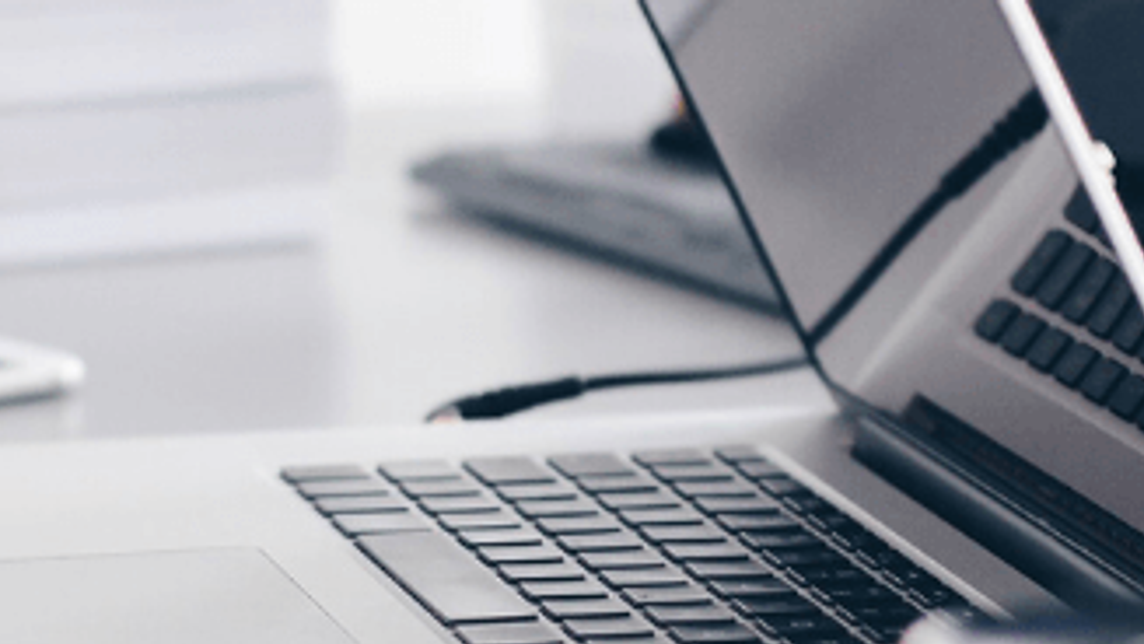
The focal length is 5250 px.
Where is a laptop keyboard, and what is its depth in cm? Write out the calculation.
Location: (648, 582)
Edge pixels: (285, 477), (963, 603)
Size in pixels = sqrt((963 - 285)**2 + (603 - 477)**2) = 690 px
Physical size ~ 14.4 cm
Distance = focal length * physical size / size in pixels = 5250 * 14.4 / 690 = 109.6 cm
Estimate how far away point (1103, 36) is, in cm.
142.2
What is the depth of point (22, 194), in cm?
163.7
